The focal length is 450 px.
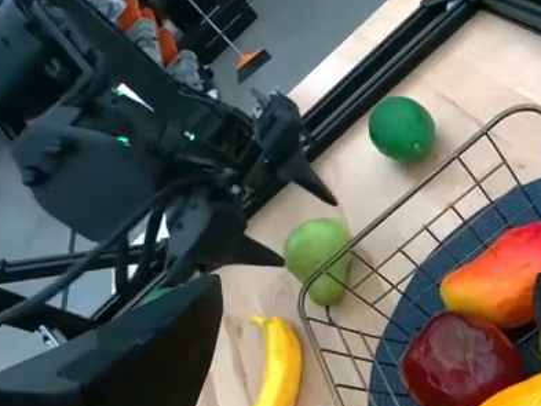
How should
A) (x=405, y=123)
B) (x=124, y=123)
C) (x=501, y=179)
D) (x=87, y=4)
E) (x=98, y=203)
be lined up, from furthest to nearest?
(x=87, y=4), (x=405, y=123), (x=501, y=179), (x=124, y=123), (x=98, y=203)

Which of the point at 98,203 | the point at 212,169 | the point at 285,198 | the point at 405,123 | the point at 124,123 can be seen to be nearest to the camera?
the point at 98,203

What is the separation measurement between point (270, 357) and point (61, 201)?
26.2cm

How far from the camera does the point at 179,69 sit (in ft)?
9.776

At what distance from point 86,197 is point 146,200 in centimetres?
3.2

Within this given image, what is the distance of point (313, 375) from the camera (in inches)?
17.27

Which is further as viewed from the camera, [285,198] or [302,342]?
[285,198]

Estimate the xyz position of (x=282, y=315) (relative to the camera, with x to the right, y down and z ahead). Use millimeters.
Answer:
(15, 129, 507)

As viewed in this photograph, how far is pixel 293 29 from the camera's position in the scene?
2879 mm

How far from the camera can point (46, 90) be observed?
313 millimetres

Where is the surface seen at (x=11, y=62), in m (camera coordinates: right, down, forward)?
(-0.159, -0.087, 0.303)

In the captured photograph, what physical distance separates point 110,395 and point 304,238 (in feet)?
1.272

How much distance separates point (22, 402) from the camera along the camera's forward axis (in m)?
0.052

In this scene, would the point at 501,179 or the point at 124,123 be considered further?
the point at 501,179

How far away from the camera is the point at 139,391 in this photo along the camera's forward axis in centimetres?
7.3

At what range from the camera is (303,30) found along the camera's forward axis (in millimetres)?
2768

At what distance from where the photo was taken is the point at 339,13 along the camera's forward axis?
101.88 inches

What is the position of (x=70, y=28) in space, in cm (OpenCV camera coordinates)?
(-12.9, -11.5, 31.5)

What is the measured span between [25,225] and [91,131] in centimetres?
456.6

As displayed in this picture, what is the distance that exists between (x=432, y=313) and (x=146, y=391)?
353 millimetres

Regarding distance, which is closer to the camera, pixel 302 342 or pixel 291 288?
pixel 302 342

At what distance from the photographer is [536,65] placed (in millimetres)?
440

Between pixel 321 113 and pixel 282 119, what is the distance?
309 mm
